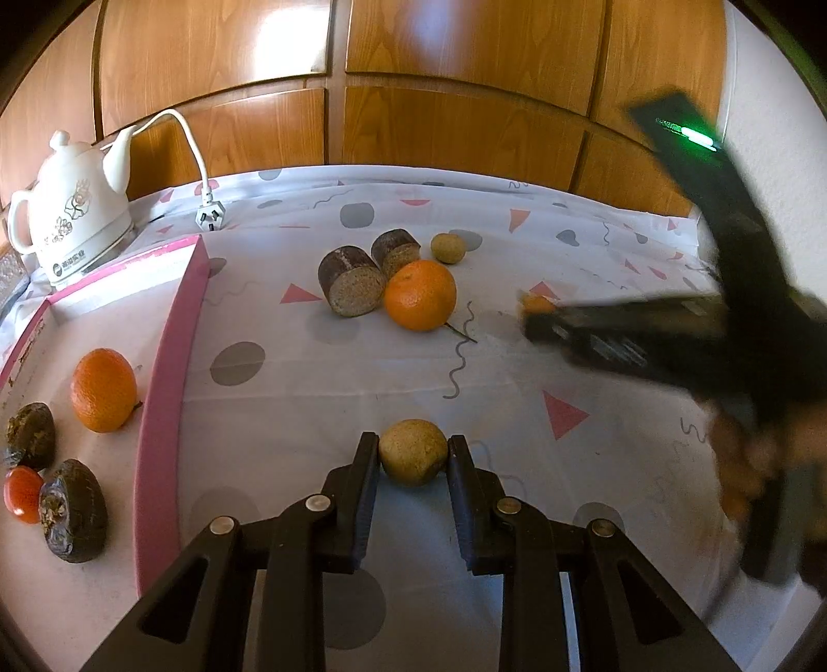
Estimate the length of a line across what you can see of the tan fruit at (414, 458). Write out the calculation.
Actual span ≈ 2.4 cm
Edges: (410, 419), (417, 486)
Span in the image = √((417 − 410)² + (486 − 419)²) = 67 px
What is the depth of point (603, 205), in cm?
42.9
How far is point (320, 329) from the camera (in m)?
0.168
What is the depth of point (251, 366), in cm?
14.3
